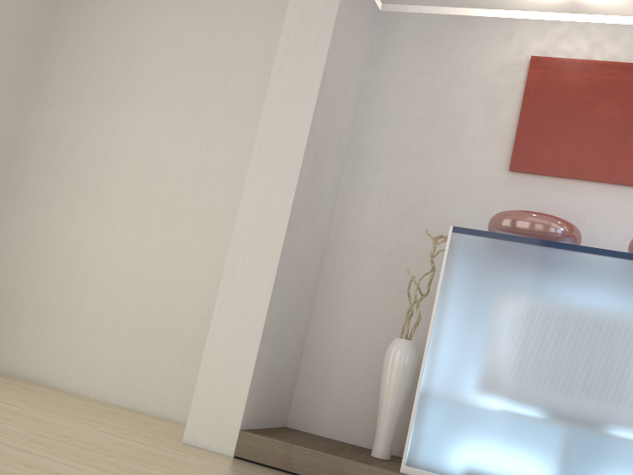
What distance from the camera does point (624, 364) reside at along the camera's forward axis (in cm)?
378

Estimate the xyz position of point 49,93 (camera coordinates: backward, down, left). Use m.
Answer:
(-6.41, -1.19, 2.22)

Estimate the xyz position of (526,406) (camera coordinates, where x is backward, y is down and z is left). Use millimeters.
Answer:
(-3899, 889, -1103)

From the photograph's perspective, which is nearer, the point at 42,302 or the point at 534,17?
the point at 534,17

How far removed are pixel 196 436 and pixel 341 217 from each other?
176cm

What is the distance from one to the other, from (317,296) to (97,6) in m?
3.22

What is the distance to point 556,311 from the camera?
3.95 metres

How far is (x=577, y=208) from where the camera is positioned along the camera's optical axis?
4685 mm

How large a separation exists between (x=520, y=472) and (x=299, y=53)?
9.23 ft

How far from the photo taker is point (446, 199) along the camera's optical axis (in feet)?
16.4

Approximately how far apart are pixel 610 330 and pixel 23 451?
9.51 feet

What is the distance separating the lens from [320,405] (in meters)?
5.00

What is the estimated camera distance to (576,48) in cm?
490

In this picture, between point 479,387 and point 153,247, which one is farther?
point 153,247

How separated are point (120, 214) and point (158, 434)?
1949 millimetres

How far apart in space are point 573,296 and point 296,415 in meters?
2.06

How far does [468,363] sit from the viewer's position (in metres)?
4.05

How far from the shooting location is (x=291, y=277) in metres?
4.74

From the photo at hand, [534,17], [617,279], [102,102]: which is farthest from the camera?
[102,102]

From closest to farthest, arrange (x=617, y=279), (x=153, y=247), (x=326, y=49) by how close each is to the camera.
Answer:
(x=617, y=279)
(x=326, y=49)
(x=153, y=247)

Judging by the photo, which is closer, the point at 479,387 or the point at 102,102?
the point at 479,387

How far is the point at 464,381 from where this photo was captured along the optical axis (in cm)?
404

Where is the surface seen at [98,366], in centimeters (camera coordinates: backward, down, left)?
(-568, 96, 162)
